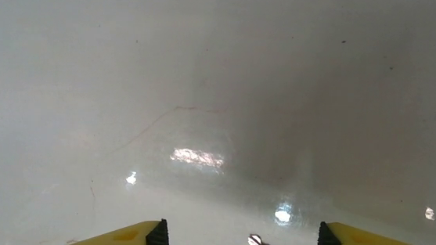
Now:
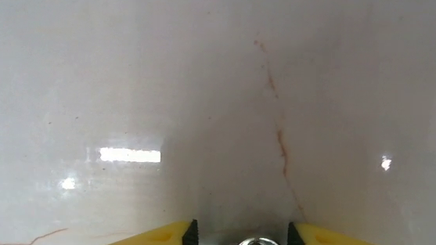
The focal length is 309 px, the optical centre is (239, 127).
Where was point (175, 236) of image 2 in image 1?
on the gripper
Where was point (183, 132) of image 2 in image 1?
[372, 207]
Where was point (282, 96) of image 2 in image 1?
out of view
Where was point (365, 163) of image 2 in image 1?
out of view
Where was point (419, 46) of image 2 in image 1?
out of view
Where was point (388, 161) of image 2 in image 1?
out of view
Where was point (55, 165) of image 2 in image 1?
[247, 210]
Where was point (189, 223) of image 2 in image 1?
on the gripper
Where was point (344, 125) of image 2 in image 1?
out of view
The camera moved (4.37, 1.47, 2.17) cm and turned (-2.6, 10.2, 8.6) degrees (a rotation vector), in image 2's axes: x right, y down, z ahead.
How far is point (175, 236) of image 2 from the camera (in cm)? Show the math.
Match in image 1: it moves with the camera, so can't triangulate
Depth: about 8.0 cm
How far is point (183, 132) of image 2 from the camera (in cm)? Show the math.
Match in image 1: (372, 207)
Lens distortion: small
With the camera's turn undone = (372, 207) rotated by (2.6, -10.2, -8.6) degrees = (319, 173)
Disparity in x = 319 - 183 = 136 px
Pixels from centre = 319 - 239 = 80 px
Depth = (focal length * move right - pixels from centre * move ahead) / disparity = (309 * 4.37 - 80 * 2.17) / 136 = (1350.33 - 173.6) / 136 = 1176.73 / 136 = 8.7 cm
